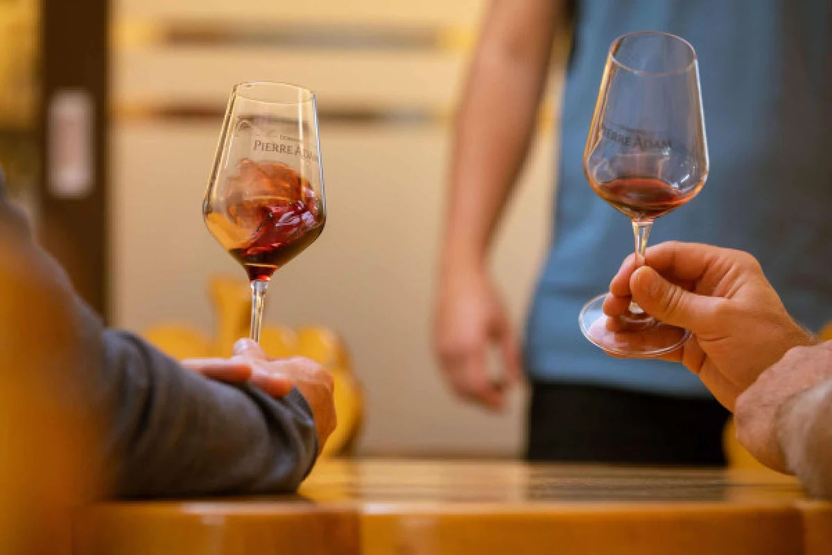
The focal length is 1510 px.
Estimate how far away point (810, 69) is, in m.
1.36
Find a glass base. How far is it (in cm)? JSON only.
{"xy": [631, 334], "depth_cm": 97.2}
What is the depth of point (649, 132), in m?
0.95
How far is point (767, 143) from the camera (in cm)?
138.2
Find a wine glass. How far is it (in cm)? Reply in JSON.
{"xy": [643, 164], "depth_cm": 95.3}
